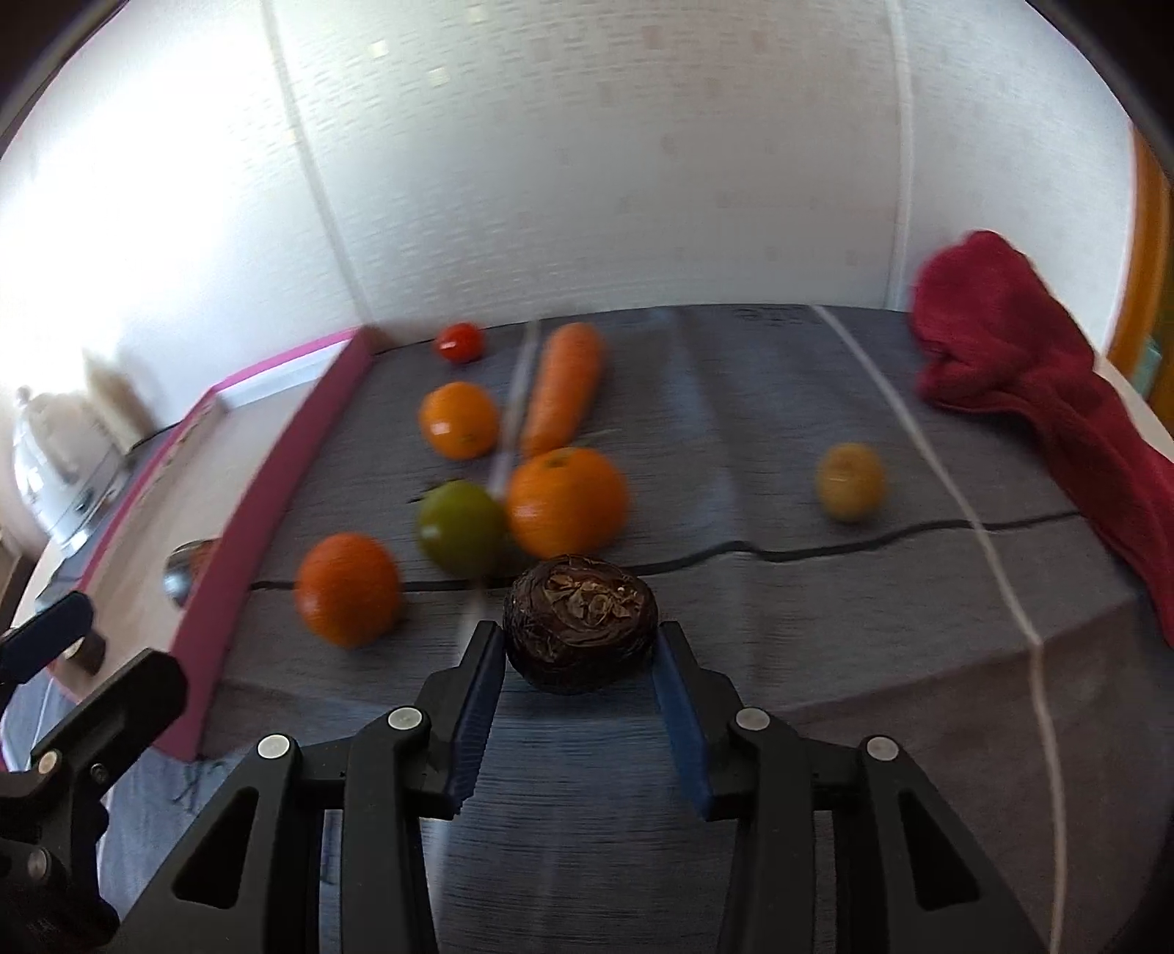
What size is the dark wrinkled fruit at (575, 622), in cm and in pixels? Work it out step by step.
Physical size ≈ 4.1 cm
Edge pixels: (505, 635), (657, 609)
Apparent size = sqrt((657 - 505)^2 + (635 - 609)^2) = 154 px
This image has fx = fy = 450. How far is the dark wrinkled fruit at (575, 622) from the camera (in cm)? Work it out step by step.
Depth = focal length * physical size / apparent size = 450 * 4.1 / 154 = 12.0 cm
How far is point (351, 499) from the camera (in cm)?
19.8
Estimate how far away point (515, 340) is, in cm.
27.6
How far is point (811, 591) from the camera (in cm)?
12.7
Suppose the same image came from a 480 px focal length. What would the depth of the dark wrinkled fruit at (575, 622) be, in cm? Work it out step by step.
Depth = focal length * physical size / apparent size = 480 * 4.1 / 154 = 12.8 cm
